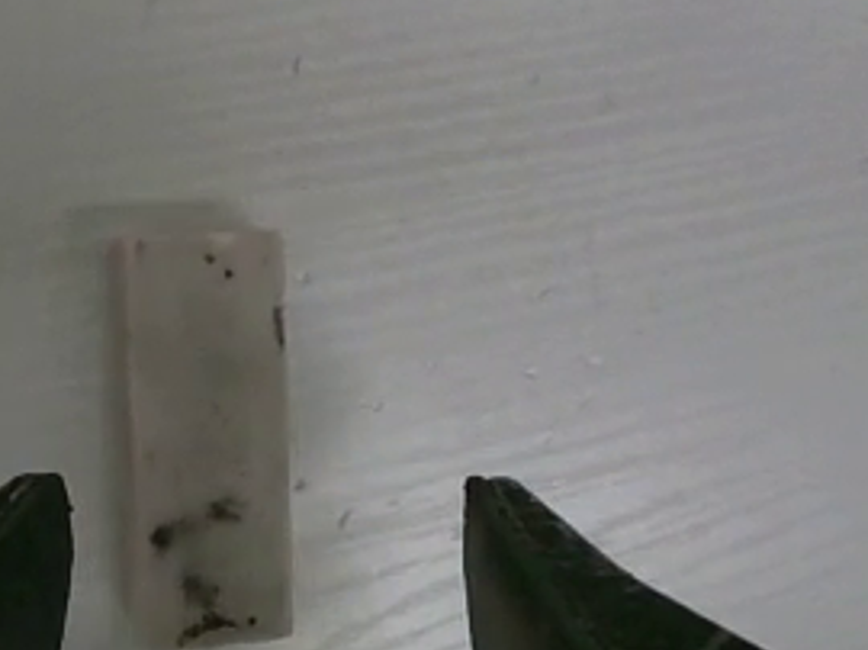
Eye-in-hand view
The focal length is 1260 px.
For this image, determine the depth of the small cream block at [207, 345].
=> 15.9 centimetres
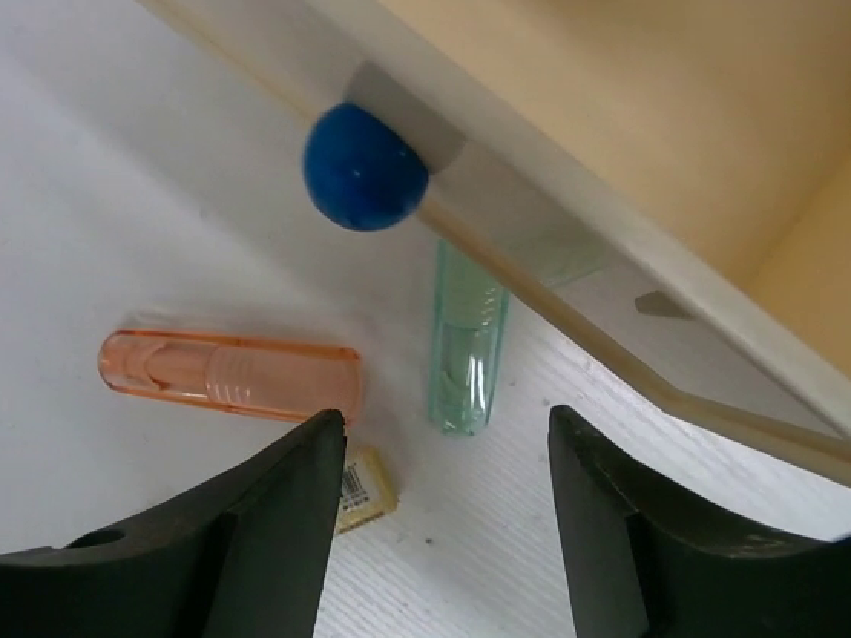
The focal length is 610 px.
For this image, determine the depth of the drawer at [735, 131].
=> 14.0 centimetres
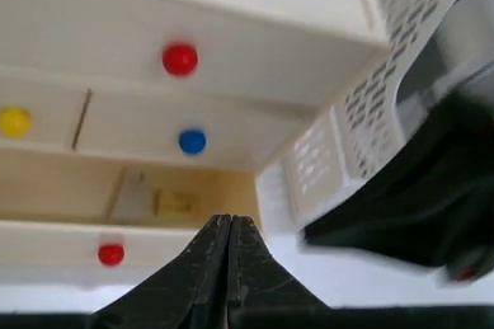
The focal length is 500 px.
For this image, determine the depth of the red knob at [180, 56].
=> 25.7 centimetres
